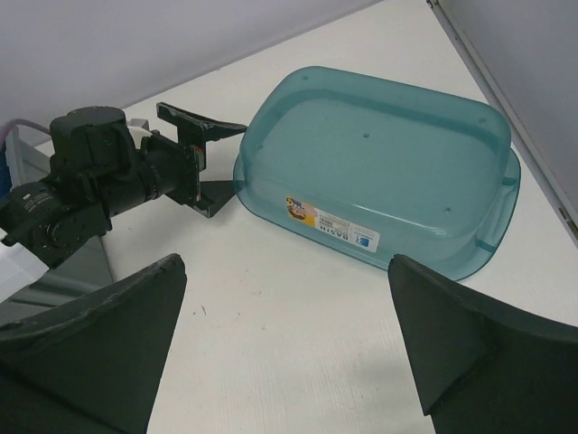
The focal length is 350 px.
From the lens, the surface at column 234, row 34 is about 66.9 centimeters away.
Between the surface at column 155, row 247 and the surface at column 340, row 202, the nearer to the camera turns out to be the surface at column 340, row 202.
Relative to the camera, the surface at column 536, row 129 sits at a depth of 47.1 centimeters.
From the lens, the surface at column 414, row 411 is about 39.3 centimeters away.
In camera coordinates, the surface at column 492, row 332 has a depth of 7.5 centimeters.
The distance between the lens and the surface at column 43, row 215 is 34.2 centimeters.
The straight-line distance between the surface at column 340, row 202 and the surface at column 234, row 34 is 45.6 centimeters.
